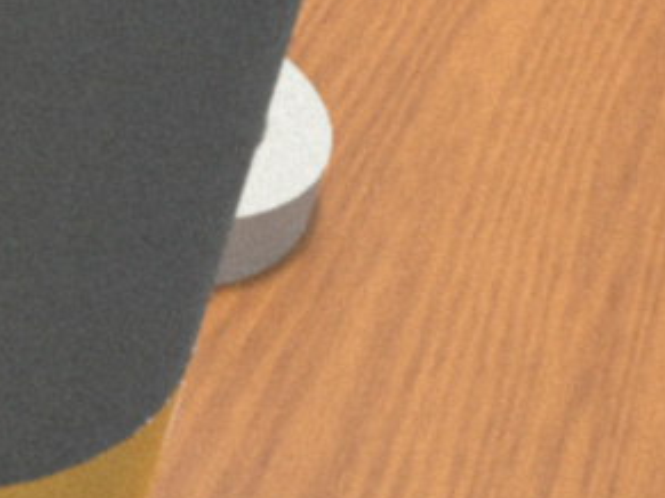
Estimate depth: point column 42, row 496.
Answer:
Roughly 26 cm.
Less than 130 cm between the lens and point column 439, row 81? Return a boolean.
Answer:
true
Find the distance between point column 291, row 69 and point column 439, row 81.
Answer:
8 cm
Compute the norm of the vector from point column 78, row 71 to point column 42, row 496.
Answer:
7 cm
